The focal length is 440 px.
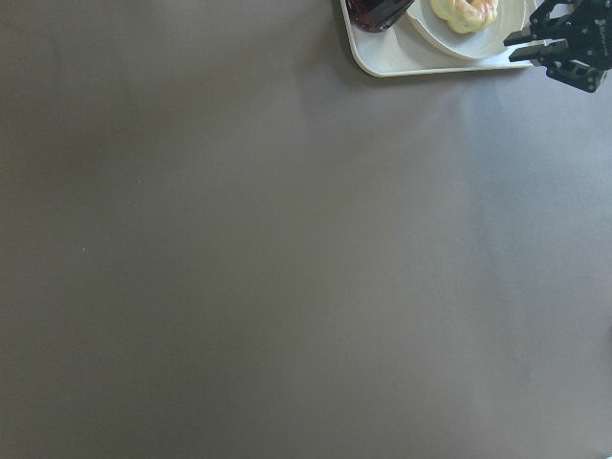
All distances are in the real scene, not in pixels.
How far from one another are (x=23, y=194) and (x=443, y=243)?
0.43 m

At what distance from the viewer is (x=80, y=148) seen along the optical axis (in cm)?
39.8

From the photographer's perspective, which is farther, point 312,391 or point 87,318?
point 312,391

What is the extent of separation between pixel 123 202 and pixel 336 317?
0.782 feet

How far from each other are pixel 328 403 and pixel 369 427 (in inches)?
2.18

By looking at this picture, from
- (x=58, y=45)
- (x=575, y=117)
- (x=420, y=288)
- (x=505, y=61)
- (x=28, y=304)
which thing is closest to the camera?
(x=28, y=304)

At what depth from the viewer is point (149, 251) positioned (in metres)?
0.41

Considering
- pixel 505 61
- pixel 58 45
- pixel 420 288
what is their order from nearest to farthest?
1. pixel 58 45
2. pixel 420 288
3. pixel 505 61

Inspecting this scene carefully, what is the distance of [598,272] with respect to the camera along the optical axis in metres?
0.62

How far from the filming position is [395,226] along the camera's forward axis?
507mm

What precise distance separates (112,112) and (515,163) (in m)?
0.49

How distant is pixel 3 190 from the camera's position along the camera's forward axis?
1.222 ft

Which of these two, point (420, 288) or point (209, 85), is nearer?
point (209, 85)

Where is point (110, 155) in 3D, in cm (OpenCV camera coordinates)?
(-17.9, -7.0, 40.7)

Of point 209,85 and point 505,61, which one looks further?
point 505,61

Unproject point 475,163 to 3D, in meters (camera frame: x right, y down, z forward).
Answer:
(0.213, -0.086, 0.561)

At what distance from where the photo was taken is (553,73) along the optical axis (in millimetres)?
484

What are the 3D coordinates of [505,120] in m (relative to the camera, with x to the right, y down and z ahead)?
(0.263, -0.147, 0.588)

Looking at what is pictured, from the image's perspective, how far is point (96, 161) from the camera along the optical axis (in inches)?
15.82

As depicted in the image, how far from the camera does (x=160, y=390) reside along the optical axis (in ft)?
1.31

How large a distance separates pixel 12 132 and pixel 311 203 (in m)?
0.28

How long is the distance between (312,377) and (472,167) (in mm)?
323

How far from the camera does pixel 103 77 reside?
16.23 inches
